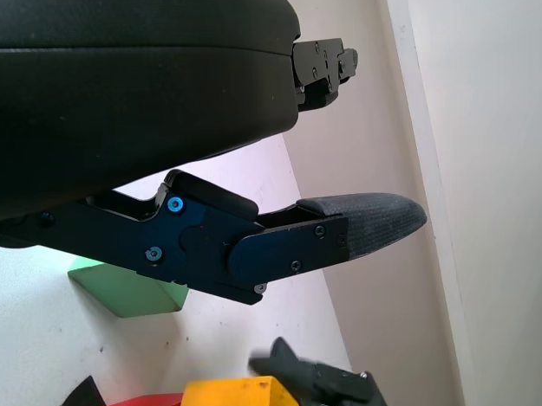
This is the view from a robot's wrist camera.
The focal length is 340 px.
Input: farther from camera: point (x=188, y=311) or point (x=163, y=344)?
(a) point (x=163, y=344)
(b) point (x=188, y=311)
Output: b
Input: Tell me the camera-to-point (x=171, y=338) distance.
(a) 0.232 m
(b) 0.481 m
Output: a
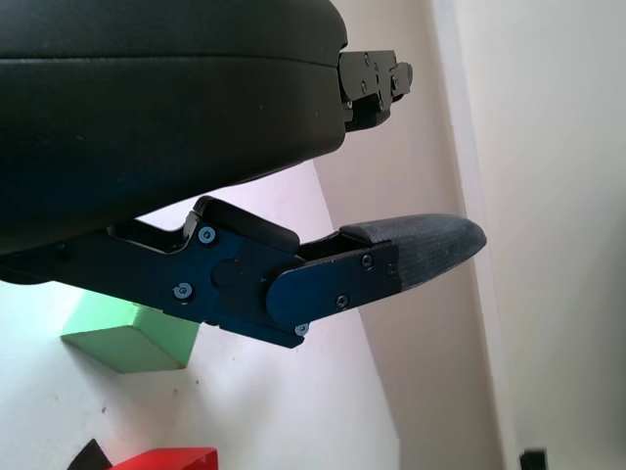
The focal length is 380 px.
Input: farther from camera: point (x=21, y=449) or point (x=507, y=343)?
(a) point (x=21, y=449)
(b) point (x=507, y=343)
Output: b
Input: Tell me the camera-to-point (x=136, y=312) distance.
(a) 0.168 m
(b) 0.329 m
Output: a
